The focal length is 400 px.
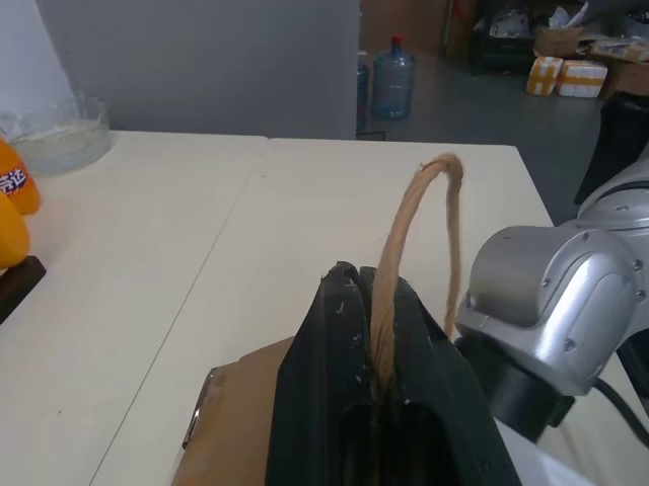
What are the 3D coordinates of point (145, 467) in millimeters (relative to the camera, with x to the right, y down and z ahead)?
(-120, 149, 267)

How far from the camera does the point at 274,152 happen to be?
0.597 m

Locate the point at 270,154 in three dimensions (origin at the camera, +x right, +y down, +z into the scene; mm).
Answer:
(-80, -136, 591)

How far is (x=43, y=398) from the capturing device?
0.998 feet

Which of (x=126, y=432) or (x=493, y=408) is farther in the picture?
(x=126, y=432)

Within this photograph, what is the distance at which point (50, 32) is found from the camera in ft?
2.104

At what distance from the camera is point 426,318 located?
7.0cm

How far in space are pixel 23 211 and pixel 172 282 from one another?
0.780ft

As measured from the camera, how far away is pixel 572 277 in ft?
0.513

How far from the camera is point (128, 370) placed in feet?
1.055

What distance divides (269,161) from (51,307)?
12.74 inches

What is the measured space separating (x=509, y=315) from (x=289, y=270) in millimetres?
265

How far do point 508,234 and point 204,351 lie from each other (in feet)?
0.844

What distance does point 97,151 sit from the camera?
58.4cm

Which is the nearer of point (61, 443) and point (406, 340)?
point (406, 340)

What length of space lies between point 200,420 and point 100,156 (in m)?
0.490

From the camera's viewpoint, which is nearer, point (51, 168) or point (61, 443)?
point (61, 443)

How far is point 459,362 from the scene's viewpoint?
63mm

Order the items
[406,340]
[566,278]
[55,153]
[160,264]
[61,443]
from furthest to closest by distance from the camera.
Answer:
[55,153]
[160,264]
[61,443]
[566,278]
[406,340]

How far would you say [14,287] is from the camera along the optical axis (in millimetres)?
372

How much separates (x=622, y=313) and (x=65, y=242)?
49.9 cm

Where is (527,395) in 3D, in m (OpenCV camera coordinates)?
(0.083, 0.061, 0.162)

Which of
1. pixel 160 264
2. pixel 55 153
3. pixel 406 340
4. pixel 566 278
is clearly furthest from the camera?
pixel 55 153
